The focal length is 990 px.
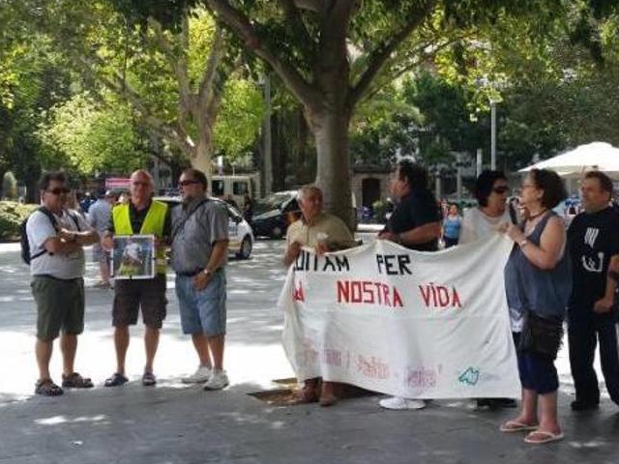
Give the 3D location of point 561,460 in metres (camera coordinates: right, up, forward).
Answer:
(1.50, -1.36, 5.88)

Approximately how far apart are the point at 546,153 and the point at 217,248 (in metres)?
53.5

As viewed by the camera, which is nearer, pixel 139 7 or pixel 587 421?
pixel 587 421

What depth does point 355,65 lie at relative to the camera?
27.0 m

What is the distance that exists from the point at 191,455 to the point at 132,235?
104 inches

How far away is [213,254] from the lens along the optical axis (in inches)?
317

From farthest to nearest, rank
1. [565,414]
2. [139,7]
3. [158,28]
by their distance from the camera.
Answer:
[158,28] > [139,7] > [565,414]

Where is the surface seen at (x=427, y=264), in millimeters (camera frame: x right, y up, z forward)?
(860, -235, 7170)

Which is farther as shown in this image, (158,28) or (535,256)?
(158,28)

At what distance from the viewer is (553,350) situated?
6164 mm

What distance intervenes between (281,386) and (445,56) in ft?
48.3

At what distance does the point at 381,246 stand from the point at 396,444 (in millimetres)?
1626

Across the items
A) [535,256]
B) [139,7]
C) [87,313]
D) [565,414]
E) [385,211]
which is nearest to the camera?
[535,256]

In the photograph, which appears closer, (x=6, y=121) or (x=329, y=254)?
(x=329, y=254)

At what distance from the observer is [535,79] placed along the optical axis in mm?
26964

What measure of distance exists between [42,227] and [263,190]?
3491 cm

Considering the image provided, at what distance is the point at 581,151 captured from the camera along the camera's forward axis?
60.0ft

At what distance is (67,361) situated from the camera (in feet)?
27.6

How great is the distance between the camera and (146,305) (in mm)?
8431

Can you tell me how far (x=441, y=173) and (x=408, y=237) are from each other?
2118 inches

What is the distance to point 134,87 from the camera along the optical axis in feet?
109

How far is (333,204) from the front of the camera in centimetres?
859

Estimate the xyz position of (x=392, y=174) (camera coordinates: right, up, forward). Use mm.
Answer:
(638, 444, 7621)
